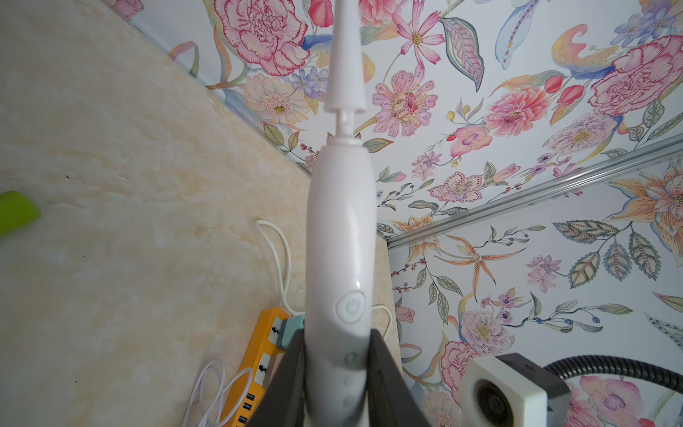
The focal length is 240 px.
(1) Distance of the spot at 599,118 relative to the orange power strip located at 254,362? Use m.
Solution: 0.853
(2) How far off is the orange power strip located at 254,362 from whoever took this picture? Use m.
Solution: 0.327
(3) does the camera sit more than 0.9 metres from the spot at 583,109
Solution: No.
(4) need distance the spot at 470,101 to the spot at 583,109
Use m.
Solution: 0.265
(5) Where along the depth axis is the spot at 546,79, counting from the camera? Use m.
Solution: 0.484
